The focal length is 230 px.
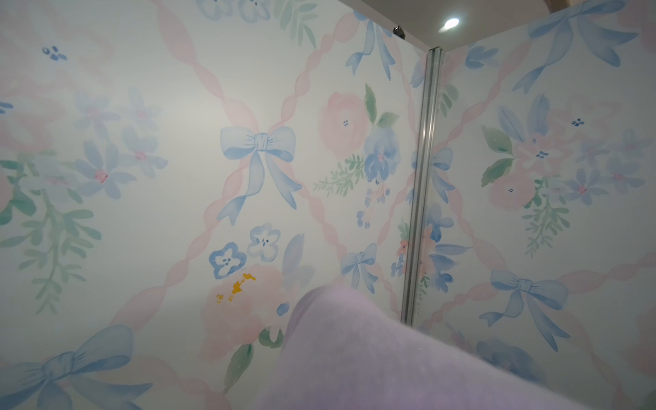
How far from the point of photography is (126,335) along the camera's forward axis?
0.332 metres

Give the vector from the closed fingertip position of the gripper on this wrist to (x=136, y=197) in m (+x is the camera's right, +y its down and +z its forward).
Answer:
(-0.259, -0.067, 0.226)

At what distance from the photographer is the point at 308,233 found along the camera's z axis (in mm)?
513

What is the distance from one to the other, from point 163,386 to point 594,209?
854 mm

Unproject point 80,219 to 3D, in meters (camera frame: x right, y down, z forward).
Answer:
(-0.305, 0.011, 0.288)

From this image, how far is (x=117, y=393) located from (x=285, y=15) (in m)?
0.625

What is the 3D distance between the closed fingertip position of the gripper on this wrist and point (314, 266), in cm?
44.9

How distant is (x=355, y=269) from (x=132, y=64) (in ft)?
1.887

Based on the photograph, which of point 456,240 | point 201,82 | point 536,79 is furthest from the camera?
point 456,240

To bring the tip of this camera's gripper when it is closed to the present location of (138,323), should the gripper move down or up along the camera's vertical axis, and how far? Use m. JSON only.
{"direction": "down", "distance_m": 0.106}

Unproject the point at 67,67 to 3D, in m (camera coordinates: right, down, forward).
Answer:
(-0.294, -0.154, 0.264)

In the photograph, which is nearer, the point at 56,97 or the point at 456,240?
the point at 56,97

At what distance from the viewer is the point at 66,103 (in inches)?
10.53

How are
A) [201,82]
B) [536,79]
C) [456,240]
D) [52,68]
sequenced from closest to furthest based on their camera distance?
[52,68]
[201,82]
[536,79]
[456,240]

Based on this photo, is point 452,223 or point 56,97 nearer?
point 56,97

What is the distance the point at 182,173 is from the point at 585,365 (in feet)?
2.849

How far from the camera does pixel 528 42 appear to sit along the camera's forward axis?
1.709 feet

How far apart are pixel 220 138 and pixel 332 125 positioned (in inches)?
9.46

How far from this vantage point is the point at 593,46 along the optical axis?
44.7cm

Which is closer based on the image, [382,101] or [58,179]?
[58,179]

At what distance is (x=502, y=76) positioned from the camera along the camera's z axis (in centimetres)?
56.2

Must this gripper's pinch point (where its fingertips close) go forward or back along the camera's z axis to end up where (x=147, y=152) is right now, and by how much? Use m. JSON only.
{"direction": "forward", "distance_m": 0.225}

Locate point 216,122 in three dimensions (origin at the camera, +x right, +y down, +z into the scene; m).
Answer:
(-0.171, -0.131, 0.368)

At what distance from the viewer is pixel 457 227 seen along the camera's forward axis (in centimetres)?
67.3

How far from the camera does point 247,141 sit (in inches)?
15.81

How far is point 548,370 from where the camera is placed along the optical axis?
0.540 meters

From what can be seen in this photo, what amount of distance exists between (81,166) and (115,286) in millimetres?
154
